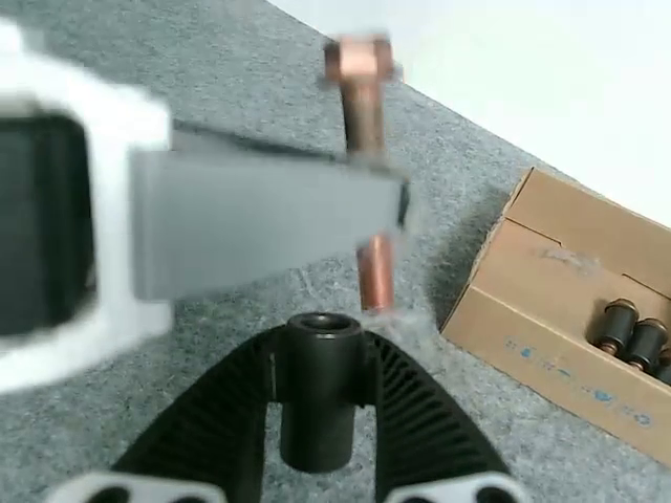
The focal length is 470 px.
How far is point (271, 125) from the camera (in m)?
0.429
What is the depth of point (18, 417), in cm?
21.5
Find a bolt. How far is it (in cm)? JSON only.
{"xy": [365, 115], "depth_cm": 11.5}
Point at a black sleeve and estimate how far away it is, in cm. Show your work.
Location: (318, 392)
Opposite edges: (321, 312), (321, 473)
Apparent size = 473 − 312 = 161 px
Physical size ≈ 4.0 cm
Distance from the camera = focal length × physical size ÷ apparent size = 470 × 4.0 ÷ 161 = 11.7 cm
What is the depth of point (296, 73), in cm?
51.3
